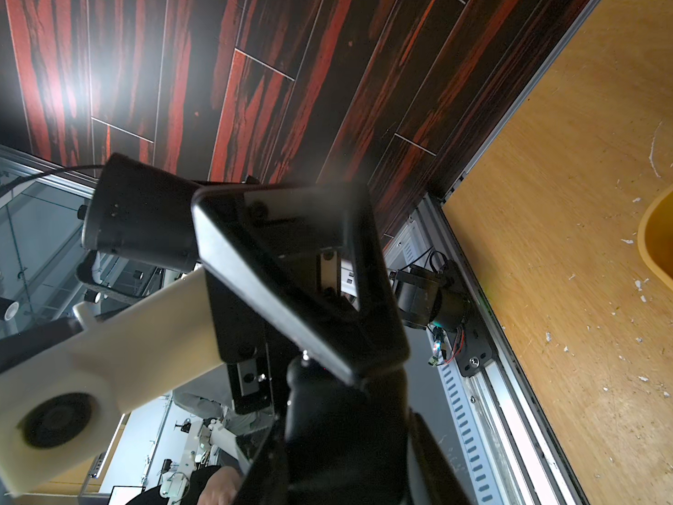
lens-to-point (450,87) distance	61.1 centimetres.
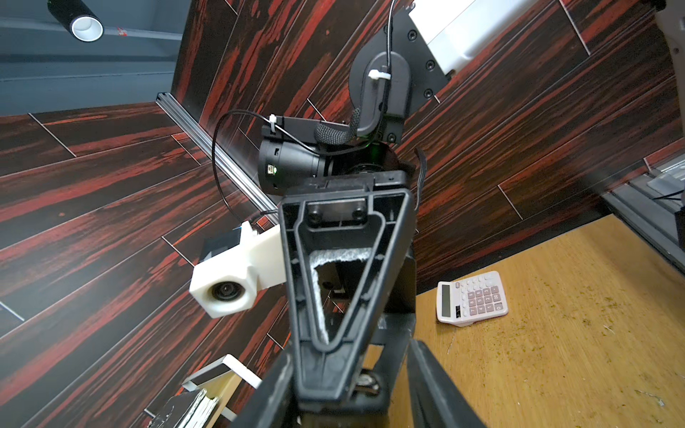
lens-to-point (452,220) distance	61.7 centimetres.
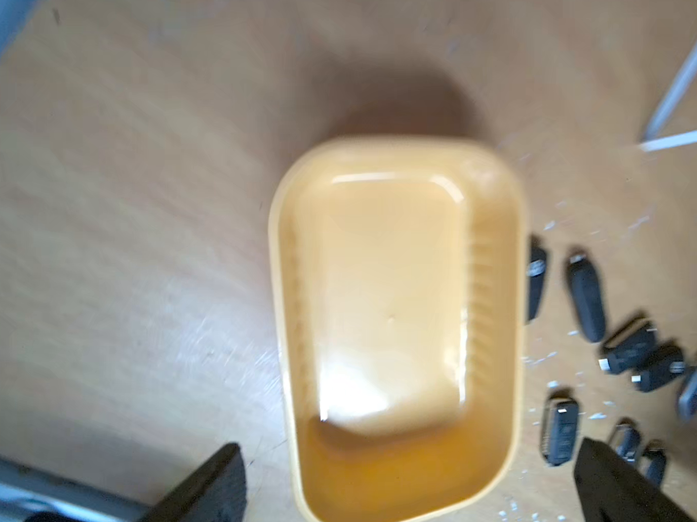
lens-to-point (48,262) distance	25.2 centimetres.
